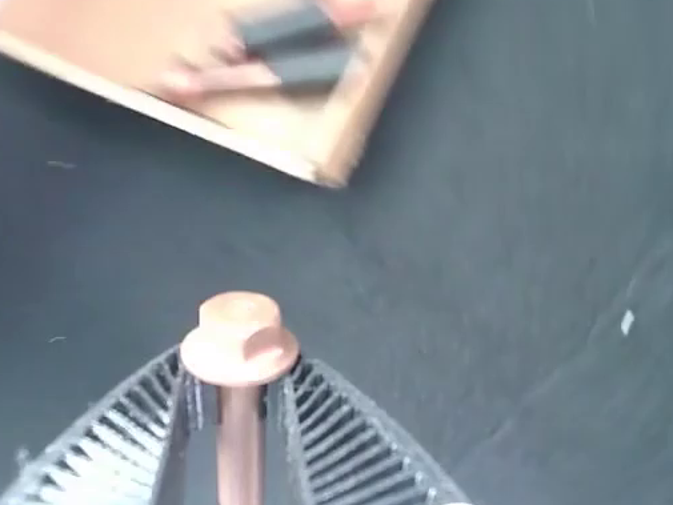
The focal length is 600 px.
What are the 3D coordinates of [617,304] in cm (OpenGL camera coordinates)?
(9.6, -1.8, -21.2)

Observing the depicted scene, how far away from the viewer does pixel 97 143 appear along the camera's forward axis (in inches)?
10.27

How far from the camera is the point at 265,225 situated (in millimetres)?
244

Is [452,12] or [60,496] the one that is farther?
[452,12]

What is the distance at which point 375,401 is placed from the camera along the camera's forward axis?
0.24 m

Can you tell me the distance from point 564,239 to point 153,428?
0.544 ft

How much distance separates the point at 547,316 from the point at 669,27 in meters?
0.10

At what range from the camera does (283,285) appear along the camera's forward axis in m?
0.24

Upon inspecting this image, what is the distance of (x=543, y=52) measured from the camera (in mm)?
212

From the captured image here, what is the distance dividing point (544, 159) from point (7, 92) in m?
0.23

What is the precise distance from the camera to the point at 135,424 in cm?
9.4

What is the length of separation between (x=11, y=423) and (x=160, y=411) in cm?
23.1

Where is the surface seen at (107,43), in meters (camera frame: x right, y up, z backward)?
(-0.094, 0.085, -0.245)

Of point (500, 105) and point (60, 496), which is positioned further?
point (500, 105)

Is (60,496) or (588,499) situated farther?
(588,499)

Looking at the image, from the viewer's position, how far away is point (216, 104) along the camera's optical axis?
23.8cm

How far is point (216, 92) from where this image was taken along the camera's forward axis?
0.776ft

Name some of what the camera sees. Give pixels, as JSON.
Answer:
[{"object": "copper-coloured bolt", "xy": [232, 413]}]
